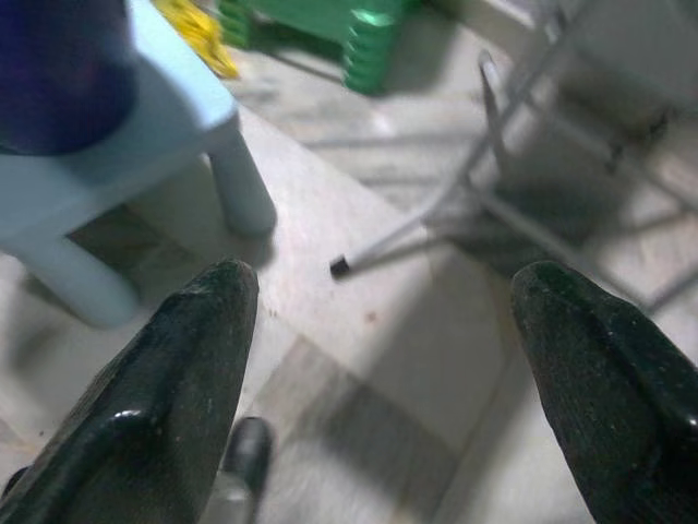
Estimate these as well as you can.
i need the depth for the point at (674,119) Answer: The z-distance from the camera to the point at (674,119) is 0.899 m.
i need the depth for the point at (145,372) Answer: The z-distance from the camera to the point at (145,372) is 0.060 m.
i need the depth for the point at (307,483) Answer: The z-distance from the camera to the point at (307,483) is 0.616 m.
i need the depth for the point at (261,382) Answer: The z-distance from the camera to the point at (261,382) is 0.659 m.
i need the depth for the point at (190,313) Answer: The z-distance from the camera to the point at (190,313) is 0.071 m.
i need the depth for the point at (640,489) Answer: The z-distance from the camera to the point at (640,489) is 0.060 m.
